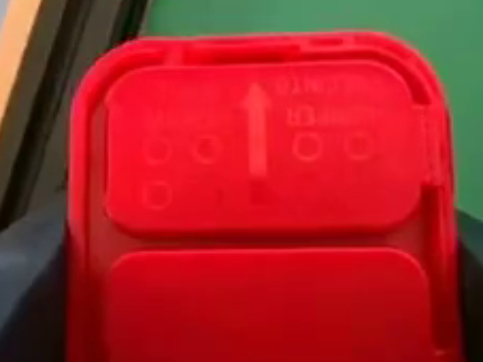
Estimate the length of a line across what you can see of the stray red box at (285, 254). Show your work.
Actual span ≈ 4.5 cm
Endpoints: (69, 254), (454, 254)
Span in pixels = 454 - 69 = 385 px
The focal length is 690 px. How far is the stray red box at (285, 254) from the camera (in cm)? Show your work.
Distance from the camera = focal length × actual span / span in pixels = 690 × 4.5 / 385 = 8.1 cm
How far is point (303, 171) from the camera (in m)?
0.078
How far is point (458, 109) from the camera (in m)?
0.166
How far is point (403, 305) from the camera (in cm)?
7.4
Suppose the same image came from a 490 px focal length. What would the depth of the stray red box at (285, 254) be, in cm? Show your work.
Distance from the camera = focal length × actual span / span in pixels = 490 × 4.5 / 385 = 5.7 cm
